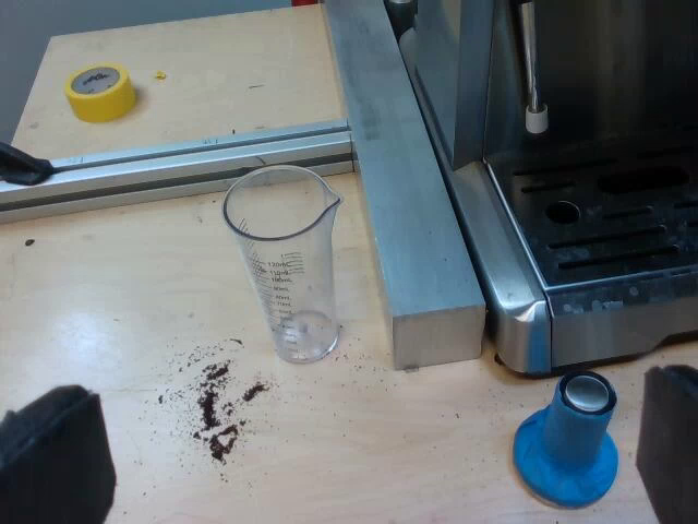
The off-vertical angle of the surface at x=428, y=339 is 0°.
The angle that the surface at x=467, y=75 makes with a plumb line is 4°.
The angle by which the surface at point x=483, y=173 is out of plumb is 73°.
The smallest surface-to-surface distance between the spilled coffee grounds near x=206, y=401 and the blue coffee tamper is 16 centimeters.
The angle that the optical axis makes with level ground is 47°.
